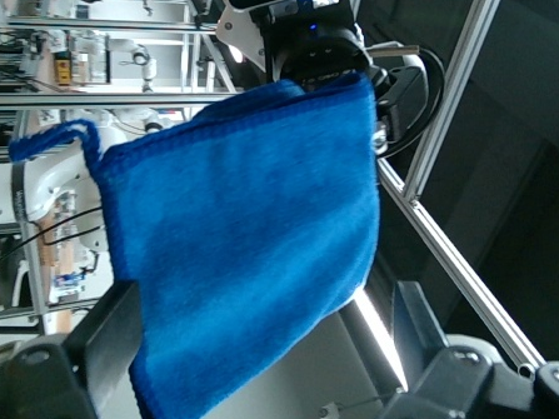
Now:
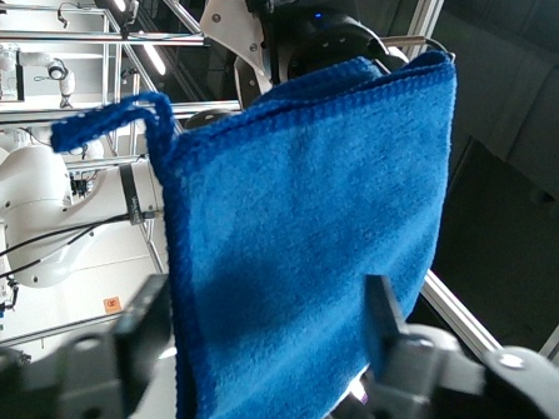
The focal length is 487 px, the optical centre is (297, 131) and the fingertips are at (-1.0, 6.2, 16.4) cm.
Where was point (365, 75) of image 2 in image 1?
[280, 95]
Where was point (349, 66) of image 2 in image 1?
[269, 88]
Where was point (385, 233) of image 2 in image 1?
[303, 223]
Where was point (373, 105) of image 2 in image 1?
[281, 121]
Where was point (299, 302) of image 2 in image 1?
[218, 274]
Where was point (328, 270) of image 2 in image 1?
[246, 251]
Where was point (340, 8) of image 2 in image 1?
[337, 19]
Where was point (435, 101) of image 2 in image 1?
[348, 116]
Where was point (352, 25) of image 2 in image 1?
[340, 37]
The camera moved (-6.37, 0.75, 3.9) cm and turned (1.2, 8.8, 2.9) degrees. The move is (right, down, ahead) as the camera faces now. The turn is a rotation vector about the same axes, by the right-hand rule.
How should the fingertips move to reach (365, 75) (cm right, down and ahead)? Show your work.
Same point in image 1: (280, 95)
Lens distortion: small
Corrected for the turn = (280, 95) rotated by (-1.2, -8.8, -2.9) degrees = (203, 108)
Parallax in x = 203 - 365 = -162 px
Pixels from centre = 203 - 297 = -94 px
Depth = (focal length * move right - pixels from centre * move ahead) / parallax = (487 * (-6.37) - (-94) * 3.9) / (-162) = (-3102.19 - (-366.6)) / (-162) = -2735.59 / (-162) = 16.9 cm
Right of the camera = (x - centre x) * depth / focal length = (365 - 297) * 16.9 / 487 = 2.4 cm
Down from the camera = (y - centre y) * depth / focal length = (75 - 131) * 16.9 / 487 = -1.9 cm
Offset = (right, down, depth) - fingertips = (2.4, -1.9, 16.9) - (-1.0, 6.2, 16.4) = (3.4, -8.1, 0.5) cm
Would the fingertips close on that exact spot? no
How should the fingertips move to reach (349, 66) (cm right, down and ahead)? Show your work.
Same point in image 1: (269, 88)
Lens distortion: small
Corrected for the turn = (269, 88) rotated by (-1.2, -8.8, -2.9) degrees = (191, 101)
Parallax in x = 191 - 349 = -158 px
Pixels from centre = 191 - 297 = -106 px
Depth = (focal length * move right - pixels from centre * move ahead) / parallax = (487 * (-6.37) - (-106) * 3.9) / (-158) = (-3102.19 - (-413.4)) / (-158) = -2688.79 / (-158) = 17.0 cm
Right of the camera = (x - centre x) * depth / focal length = (349 - 297) * 17.0 / 487 = 1.8 cm
Down from the camera = (y - centre y) * depth / focal length = (66 - 131) * 17.0 / 487 = -2.3 cm
Offset = (right, down, depth) - fingertips = (1.8, -2.3, 17.0) - (-1.0, 6.2, 16.4) = (2.8, -8.5, 0.6) cm
Would the fingertips close on that exact spot? no
